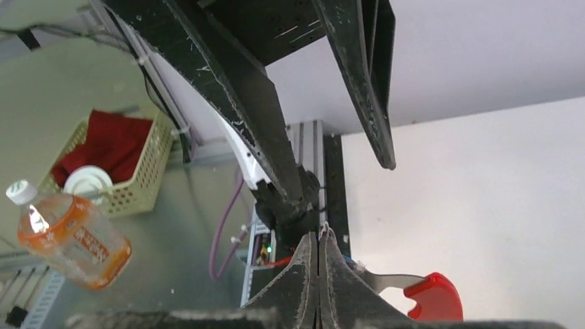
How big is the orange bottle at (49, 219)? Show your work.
True size ≈ 19.6 cm
Edge pixels: (6, 189), (122, 269)
Size in pixels = √((122 - 6)² + (269 - 189)²) = 141 px
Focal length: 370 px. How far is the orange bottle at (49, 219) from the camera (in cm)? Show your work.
Distance from the camera = focal length × true size / size in pixels = 370 × 19.6 / 141 = 51.4 cm
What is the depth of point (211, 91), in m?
0.146
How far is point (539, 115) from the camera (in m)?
0.681
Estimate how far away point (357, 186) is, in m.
0.650
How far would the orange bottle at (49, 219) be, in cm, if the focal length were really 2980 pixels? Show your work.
Distance from the camera = focal length × true size / size in pixels = 2980 × 19.6 / 141 = 414.2 cm
